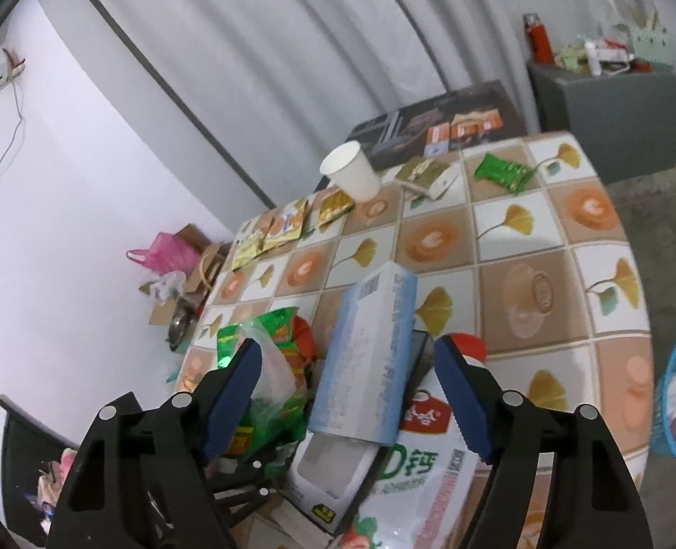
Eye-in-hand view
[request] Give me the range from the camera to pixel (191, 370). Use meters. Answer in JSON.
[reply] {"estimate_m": 0.449}
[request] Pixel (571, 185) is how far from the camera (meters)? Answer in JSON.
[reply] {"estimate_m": 0.234}
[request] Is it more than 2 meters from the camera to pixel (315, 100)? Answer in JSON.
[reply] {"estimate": false}
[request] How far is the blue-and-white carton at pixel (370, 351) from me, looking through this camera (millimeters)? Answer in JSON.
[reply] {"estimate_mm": 175}
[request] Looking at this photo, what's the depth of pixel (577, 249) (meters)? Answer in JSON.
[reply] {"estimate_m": 0.196}
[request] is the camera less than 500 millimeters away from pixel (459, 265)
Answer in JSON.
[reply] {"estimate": true}
